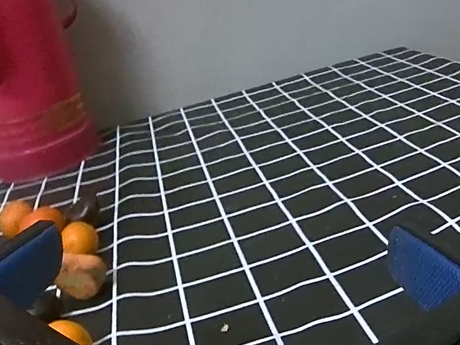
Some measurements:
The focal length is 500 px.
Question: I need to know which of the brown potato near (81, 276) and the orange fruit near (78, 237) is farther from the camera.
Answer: The orange fruit.

